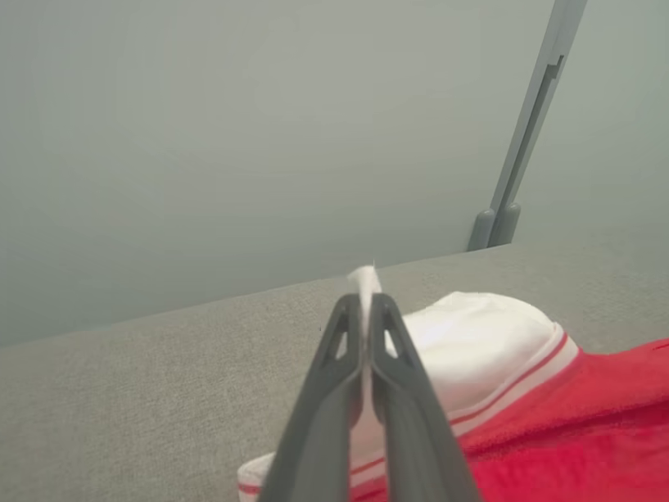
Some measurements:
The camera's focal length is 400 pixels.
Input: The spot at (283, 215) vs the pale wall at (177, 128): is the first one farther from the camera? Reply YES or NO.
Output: YES
